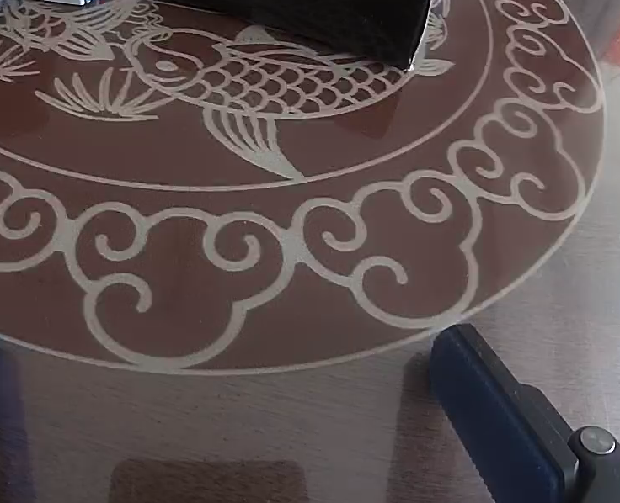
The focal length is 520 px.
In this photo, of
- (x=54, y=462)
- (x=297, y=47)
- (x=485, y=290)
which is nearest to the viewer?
(x=54, y=462)

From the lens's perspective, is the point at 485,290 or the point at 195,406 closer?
the point at 195,406

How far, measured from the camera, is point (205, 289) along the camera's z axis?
0.331 feet

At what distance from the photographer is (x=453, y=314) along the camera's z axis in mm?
107

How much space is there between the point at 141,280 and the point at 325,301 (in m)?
0.037

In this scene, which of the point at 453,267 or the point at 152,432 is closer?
the point at 152,432

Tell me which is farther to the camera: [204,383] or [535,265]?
[535,265]

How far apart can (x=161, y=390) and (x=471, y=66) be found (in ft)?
0.415

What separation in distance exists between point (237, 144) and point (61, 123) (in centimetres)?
4.4

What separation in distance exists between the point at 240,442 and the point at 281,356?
0.059ft

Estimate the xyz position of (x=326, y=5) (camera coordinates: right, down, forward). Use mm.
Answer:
(6, -65, 129)

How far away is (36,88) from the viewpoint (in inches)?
4.64

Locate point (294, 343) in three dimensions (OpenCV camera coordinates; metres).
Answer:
(-0.003, 0.018, 0.099)

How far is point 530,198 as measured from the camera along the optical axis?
12.6cm

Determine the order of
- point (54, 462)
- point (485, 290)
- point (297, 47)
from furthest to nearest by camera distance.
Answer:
point (297, 47), point (485, 290), point (54, 462)

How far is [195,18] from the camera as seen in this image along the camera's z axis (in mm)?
139

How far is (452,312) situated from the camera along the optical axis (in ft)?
0.352

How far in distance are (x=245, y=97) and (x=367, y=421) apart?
0.083m

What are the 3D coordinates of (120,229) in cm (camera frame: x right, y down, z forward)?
(-3.9, -0.4, 10.3)

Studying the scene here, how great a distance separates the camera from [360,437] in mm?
92

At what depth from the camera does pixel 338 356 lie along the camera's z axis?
0.099 m

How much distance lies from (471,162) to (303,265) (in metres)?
0.054

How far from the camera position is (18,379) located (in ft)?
0.278
